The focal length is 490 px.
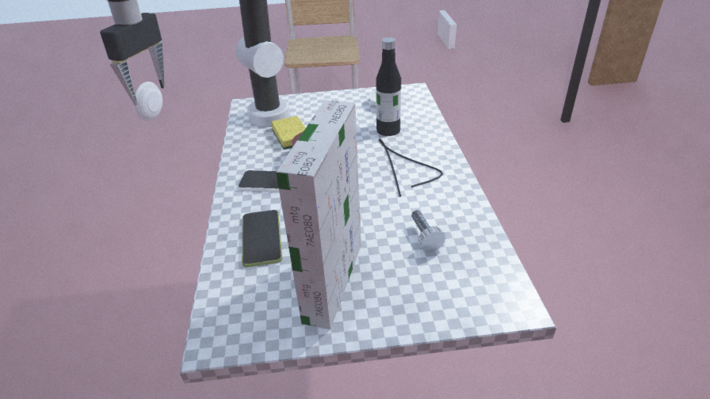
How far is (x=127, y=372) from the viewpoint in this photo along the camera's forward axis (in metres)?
1.796

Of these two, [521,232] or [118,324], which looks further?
[521,232]

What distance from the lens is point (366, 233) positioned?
0.939 metres

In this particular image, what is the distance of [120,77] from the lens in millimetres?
1009

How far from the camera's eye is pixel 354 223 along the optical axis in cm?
83.5

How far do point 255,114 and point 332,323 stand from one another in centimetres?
68.2

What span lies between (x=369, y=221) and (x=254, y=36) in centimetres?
53.7

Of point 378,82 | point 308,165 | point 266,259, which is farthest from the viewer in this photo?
point 378,82

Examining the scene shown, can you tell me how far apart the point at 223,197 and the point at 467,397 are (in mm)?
1129

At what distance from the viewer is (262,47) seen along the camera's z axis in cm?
116.2

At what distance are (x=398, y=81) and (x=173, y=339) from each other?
1373 mm

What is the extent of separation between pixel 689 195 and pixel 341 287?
239.4cm

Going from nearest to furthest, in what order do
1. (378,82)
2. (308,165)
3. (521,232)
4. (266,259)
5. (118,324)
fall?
(308,165) < (266,259) < (378,82) < (118,324) < (521,232)

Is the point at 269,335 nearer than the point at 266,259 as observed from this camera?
Yes

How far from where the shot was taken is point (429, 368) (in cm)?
176.0

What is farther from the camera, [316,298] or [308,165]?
[316,298]

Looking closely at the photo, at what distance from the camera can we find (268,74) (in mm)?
1207

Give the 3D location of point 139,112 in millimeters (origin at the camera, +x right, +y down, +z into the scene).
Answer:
(-472, -192, 1082)

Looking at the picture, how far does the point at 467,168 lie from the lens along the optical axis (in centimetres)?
109.8

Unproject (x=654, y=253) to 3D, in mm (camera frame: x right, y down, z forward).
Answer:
(1315, 238, 2163)

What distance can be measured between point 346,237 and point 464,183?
1.225ft

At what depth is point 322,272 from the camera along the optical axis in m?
0.688

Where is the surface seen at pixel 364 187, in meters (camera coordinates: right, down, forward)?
(0.021, -0.026, 1.057)
